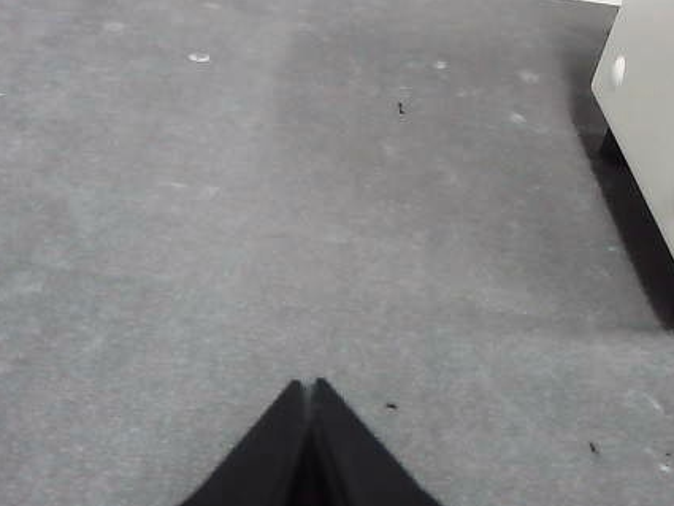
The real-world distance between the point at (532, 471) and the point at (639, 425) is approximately 5.4 cm.
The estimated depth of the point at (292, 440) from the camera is 10.1 cm.
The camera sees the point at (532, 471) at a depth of 26.0 cm.
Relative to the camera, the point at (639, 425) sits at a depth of 28.4 cm.
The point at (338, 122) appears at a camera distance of 45.0 cm.
